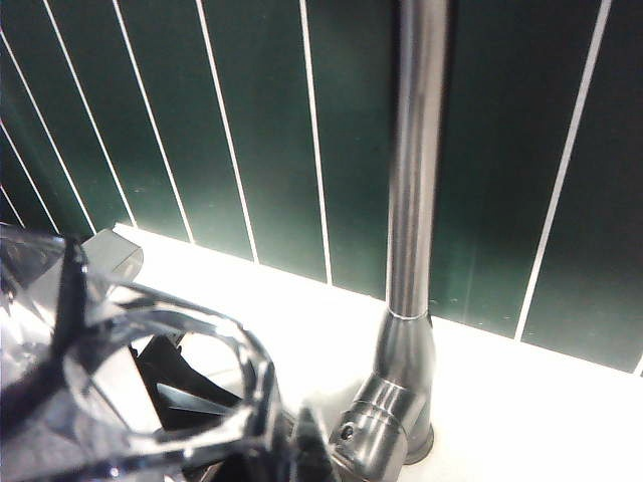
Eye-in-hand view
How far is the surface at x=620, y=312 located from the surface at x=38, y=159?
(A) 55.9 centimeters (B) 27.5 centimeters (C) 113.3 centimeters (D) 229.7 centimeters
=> A
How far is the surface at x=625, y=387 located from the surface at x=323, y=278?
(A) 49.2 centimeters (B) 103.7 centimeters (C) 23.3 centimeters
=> C
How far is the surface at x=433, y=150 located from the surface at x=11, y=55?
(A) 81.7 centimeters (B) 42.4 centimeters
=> B
